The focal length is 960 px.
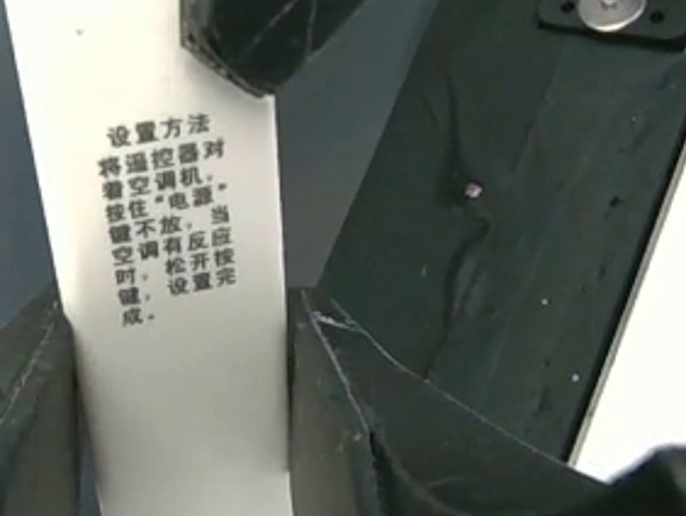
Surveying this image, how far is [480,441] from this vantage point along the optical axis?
90 mm

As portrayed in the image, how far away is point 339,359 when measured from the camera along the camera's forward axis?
112 mm

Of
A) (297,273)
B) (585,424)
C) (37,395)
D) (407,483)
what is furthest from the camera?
(297,273)

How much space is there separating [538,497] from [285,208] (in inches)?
16.70

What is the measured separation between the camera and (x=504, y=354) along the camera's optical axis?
16.63 inches

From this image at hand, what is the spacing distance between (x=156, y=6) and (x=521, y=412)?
33.1 cm

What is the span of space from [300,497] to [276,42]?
0.191 ft

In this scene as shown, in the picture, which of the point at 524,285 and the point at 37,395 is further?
the point at 524,285

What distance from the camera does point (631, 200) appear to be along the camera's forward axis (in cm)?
42.4

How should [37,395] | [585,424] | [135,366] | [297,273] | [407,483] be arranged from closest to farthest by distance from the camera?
1. [407,483]
2. [37,395]
3. [135,366]
4. [585,424]
5. [297,273]

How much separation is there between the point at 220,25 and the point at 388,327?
354 mm

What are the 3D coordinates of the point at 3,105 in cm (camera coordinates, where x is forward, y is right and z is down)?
(62.9, -23.3, -10.4)

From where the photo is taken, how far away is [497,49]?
1.552 feet

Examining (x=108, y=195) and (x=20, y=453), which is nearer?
(x=20, y=453)

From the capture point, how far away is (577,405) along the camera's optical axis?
1.327 feet

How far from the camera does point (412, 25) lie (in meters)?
0.50

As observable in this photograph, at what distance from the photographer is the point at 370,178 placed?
1.566ft

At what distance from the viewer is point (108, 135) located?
0.11 m

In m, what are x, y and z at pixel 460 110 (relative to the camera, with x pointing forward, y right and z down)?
(0.469, 0.055, -0.071)

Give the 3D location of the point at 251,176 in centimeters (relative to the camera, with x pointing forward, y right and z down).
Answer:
(12.0, -1.2, -1.0)

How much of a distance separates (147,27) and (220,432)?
0.06m

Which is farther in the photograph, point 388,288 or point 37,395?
point 388,288

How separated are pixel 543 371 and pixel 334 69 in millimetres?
195
